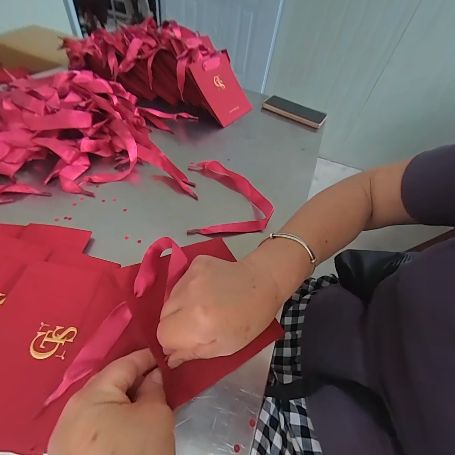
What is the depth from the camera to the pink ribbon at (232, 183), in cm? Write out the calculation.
Edge pixels: (187, 230), (263, 230)
Physical size across the view ~ 12.3 cm
Apparent size = 263 - 187 = 76 px
Focal length ~ 230 px
Depth = focal length * physical size / apparent size = 230 * 12.3 / 76 = 37.2 cm
